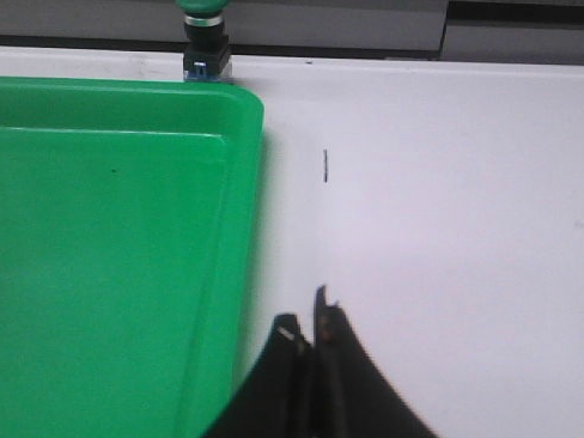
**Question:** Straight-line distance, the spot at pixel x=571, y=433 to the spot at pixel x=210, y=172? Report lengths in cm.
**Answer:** Approx. 24.5 cm

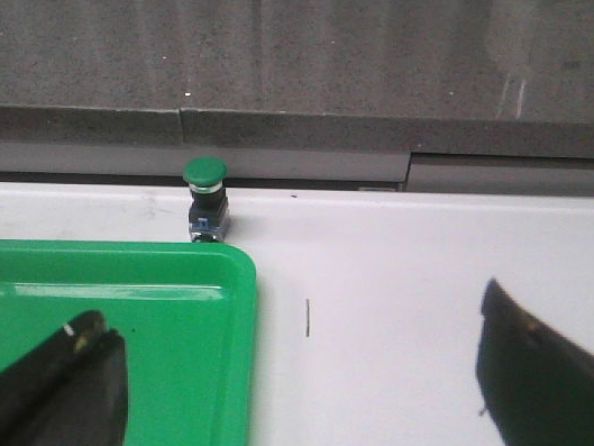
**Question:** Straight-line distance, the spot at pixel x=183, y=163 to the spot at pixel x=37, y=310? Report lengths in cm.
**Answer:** Approx. 20.2 cm

